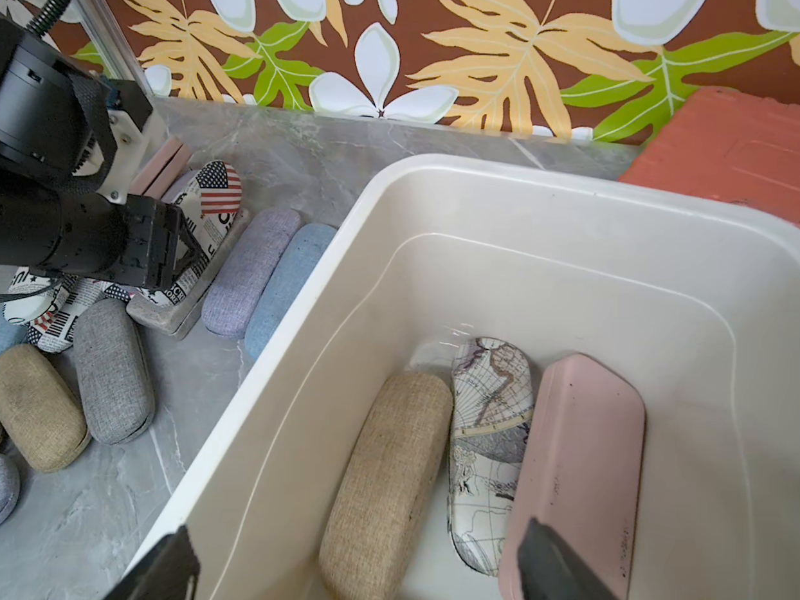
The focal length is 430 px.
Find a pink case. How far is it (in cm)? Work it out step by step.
Pixel: (579, 476)
Edges: (518, 480), (637, 493)
Size in pixels = √((637 − 518)² + (493 − 480)²) = 120 px
Actual size ≈ 7.7 cm
Distance = focal length × actual size / size in pixels = 430 × 7.7 / 120 = 27.6 cm
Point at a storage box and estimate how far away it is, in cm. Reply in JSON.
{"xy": [678, 286], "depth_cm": 24.6}
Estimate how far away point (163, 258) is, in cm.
35.0
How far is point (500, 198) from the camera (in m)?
0.265
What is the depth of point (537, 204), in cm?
25.6
